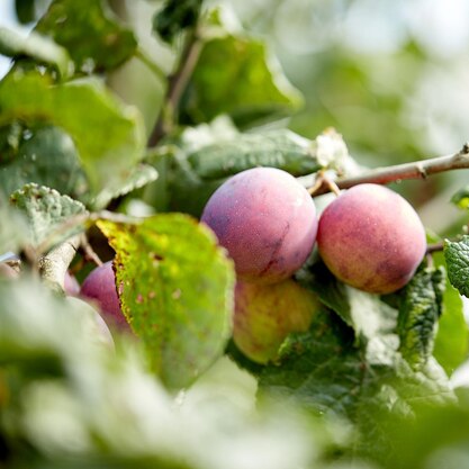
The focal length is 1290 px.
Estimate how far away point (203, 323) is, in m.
0.398
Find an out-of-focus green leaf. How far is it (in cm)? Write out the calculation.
Pixel: (174, 292)
Edge pixels: (150, 218), (199, 373)
Apparent size = sqrt((199 - 150)**2 + (373 - 218)**2) = 163 px
True size ~ 5.1 cm
Depth = focal length * true size / apparent size = 1290 * 5.1 / 163 = 40.4 cm
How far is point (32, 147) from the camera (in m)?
0.550
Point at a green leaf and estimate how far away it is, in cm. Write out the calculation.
Pixel: (350, 375)
Edge pixels: (267, 368), (451, 395)
Apparent size = sqrt((451 - 267)**2 + (395 - 368)**2) = 186 px
True size ~ 7.5 cm
Depth = focal length * true size / apparent size = 1290 * 7.5 / 186 = 52.0 cm
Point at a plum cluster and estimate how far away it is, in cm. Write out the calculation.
Pixel: (282, 249)
Edge pixels: (83, 296), (421, 225)
Apparent size = sqrt((421 - 83)**2 + (296 - 225)**2) = 345 px
True size ~ 13.4 cm
Depth = focal length * true size / apparent size = 1290 * 13.4 / 345 = 50.1 cm
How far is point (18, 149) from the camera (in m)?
0.550
